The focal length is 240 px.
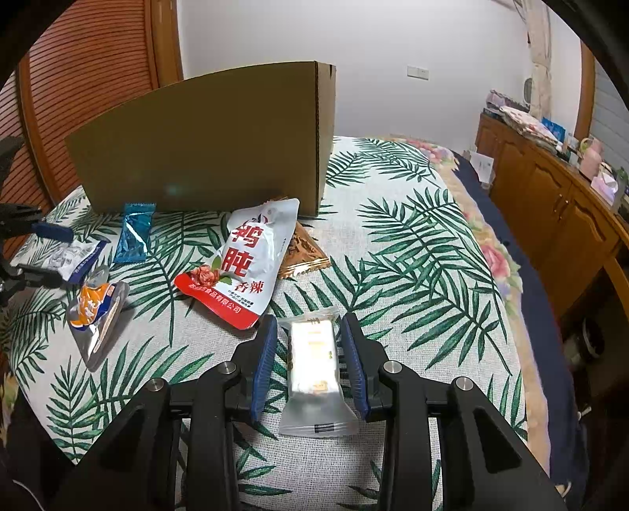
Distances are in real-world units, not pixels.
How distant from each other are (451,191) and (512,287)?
1.482 feet

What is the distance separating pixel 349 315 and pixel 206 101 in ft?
0.545

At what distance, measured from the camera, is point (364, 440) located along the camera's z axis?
0.083 m

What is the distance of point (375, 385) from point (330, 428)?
0.038m

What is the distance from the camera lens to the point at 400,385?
67mm

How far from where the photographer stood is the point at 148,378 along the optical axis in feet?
0.322

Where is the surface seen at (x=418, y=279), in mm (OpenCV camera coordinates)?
(69, 16, 151)

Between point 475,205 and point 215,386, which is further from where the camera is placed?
point 475,205

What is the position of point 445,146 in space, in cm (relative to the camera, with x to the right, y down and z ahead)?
(112.7, -93.8, 171.8)

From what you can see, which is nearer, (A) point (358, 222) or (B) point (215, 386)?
(B) point (215, 386)

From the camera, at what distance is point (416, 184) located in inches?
9.77

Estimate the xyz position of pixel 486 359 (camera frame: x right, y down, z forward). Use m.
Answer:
(0.101, 0.059, 0.105)

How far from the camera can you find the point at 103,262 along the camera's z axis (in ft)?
0.535

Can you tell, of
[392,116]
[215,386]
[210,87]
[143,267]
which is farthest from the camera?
[392,116]

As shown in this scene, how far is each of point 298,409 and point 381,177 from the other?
0.240 metres

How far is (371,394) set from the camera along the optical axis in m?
0.068

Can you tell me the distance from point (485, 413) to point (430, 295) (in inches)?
3.83

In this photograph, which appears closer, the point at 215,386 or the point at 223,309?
the point at 215,386

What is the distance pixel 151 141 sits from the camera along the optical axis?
15.5 centimetres

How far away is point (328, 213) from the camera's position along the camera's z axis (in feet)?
0.668

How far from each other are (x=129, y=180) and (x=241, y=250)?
163 mm

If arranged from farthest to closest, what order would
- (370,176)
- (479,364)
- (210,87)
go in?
1. (370,176)
2. (210,87)
3. (479,364)

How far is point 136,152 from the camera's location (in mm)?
162
